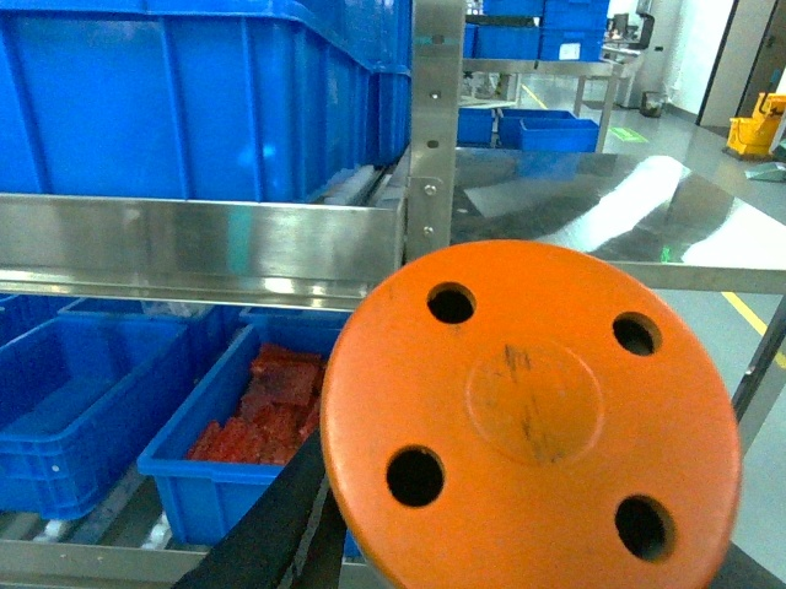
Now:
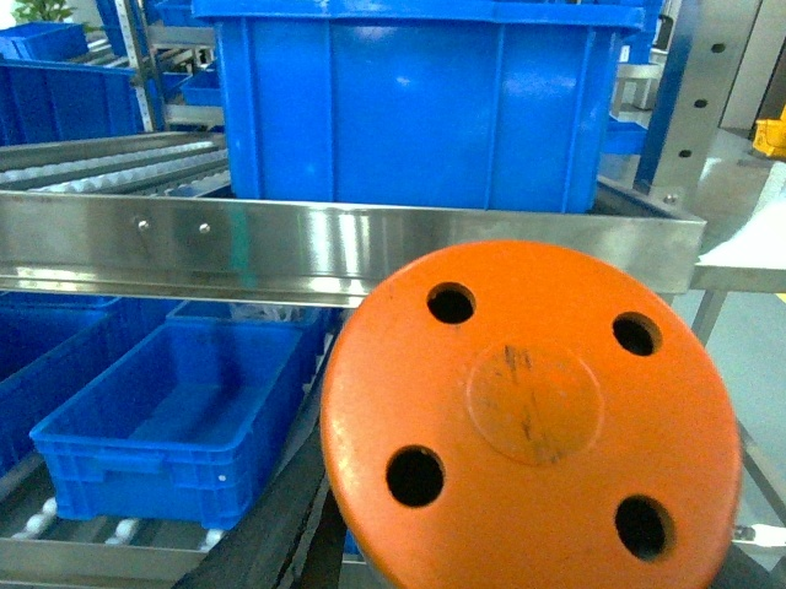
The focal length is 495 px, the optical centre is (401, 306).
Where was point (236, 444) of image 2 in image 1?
[64, 435]
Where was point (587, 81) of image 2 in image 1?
[255, 72]
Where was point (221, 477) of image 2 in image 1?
[54, 468]
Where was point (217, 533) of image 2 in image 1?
[58, 524]
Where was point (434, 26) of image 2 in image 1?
[96, 18]
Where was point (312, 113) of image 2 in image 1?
[3, 104]
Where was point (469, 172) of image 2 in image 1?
[167, 162]
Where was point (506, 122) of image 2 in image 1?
[189, 112]
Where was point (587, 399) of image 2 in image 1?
moved
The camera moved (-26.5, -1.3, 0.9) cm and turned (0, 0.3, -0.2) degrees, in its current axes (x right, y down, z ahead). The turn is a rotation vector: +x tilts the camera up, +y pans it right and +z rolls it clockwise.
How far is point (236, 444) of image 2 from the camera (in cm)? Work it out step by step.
Same point in image 1: (64, 435)
Lens distortion: small
With the camera's turn undone = (64, 435) rotated by (0, -0.3, 0.2) degrees = (60, 434)
Disparity in x = 60 − 236 = -176 px
Pixels from centre = 60 − 401 = -341 px
Depth = (focal length × move right − pixels from centre × move ahead) ÷ disparity = (495 × (-26.5) − (-341) × 0.9) ÷ (-176) = (-13117.5 − (-306.9)) ÷ (-176) = -12810.6 ÷ (-176) = 72.8 cm
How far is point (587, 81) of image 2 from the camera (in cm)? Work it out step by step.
Same point in image 1: (255, 72)
Lens distortion: small
With the camera's turn undone = (255, 72) rotated by (0, -0.3, 0.2) degrees = (253, 71)
Disparity in x = 253 − 587 = -334 px
Pixels from centre = 253 − 401 = -148 px
Depth = (focal length × move right − pixels from centre × move ahead) ÷ disparity = (495 × (-26.5) − (-148) × 0.9) ÷ (-334) = (-13117.5 − (-133.2)) ÷ (-334) = -12984.3 ÷ (-334) = 38.9 cm
